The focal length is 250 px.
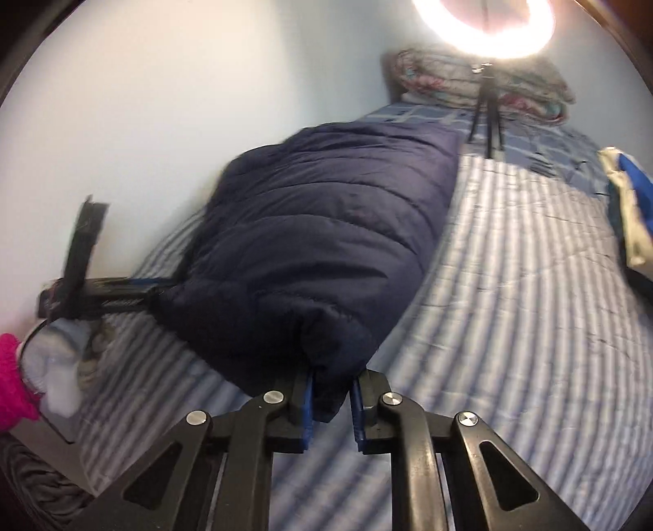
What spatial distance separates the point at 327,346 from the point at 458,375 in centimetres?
11.6

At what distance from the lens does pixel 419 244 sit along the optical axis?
142 mm

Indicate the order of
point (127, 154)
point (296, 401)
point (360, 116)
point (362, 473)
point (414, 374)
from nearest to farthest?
point (296, 401), point (362, 473), point (414, 374), point (127, 154), point (360, 116)

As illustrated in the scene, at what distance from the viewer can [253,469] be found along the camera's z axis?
1.76 inches

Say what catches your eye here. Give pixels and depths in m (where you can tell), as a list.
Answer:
- rolled floral quilt (449,80): 0.640 m
- tripod (486,119)

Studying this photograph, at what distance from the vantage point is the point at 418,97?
2.499 ft

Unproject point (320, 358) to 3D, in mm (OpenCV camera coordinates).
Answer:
(-2, 30, 92)

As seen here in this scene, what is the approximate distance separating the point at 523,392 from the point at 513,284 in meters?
0.097

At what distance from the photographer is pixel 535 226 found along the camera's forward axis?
21.8 cm

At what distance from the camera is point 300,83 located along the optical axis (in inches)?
20.60

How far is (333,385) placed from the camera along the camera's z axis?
0.093 m

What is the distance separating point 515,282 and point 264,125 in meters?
0.558

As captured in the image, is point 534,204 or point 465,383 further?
point 534,204

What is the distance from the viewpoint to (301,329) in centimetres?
10.2

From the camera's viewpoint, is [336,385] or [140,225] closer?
[336,385]

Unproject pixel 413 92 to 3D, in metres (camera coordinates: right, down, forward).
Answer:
(0.346, -0.730, 0.753)

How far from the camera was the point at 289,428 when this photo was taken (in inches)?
2.58

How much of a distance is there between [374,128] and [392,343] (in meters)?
0.248
